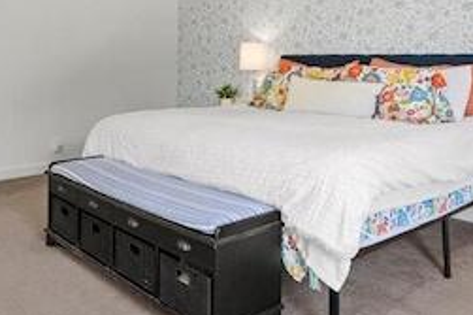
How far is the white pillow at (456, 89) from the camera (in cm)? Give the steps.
Opposite edges: (457, 66), (457, 120)
True size ≈ 35.7 cm
Apparent size = 120 - 66 = 54 px
Focal length ≈ 520 px
Distance from the camera = focal length * true size / apparent size = 520 * 35.7 / 54 = 343.8 cm
